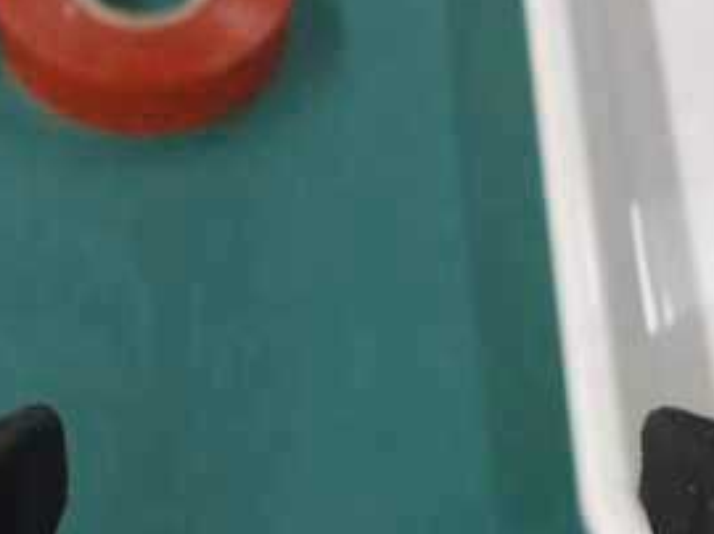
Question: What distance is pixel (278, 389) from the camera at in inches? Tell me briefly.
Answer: The distance between the lens and pixel (278, 389) is 14.8 in.

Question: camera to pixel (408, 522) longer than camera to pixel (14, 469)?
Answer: Yes

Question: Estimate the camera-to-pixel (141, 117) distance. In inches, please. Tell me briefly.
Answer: Pixel (141, 117) is at a depth of 16.2 in.

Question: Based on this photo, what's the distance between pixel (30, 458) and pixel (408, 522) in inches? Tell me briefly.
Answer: The straight-line distance between pixel (30, 458) and pixel (408, 522) is 8.8 in.

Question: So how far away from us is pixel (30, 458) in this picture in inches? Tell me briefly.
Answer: From the lens, pixel (30, 458) is about 5.6 in away.

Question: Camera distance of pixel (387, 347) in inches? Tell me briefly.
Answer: Seen from the camera, pixel (387, 347) lies at a depth of 15.1 in.

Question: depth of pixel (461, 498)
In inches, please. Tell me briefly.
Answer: In camera coordinates, pixel (461, 498) has a depth of 14.3 in.

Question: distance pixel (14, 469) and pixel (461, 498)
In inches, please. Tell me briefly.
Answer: The 3D distance between pixel (14, 469) and pixel (461, 498) comes to 9.1 in.

